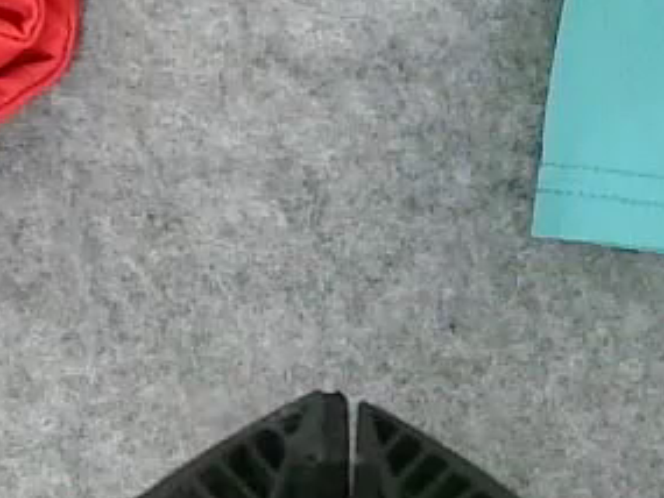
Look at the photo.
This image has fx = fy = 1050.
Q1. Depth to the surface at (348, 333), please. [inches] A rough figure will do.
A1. 11

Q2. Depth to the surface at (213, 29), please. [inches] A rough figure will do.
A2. 10

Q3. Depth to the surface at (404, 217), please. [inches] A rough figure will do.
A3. 11

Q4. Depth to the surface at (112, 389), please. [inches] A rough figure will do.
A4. 11

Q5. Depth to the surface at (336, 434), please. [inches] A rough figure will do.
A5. 5

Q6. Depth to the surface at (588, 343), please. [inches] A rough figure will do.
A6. 11

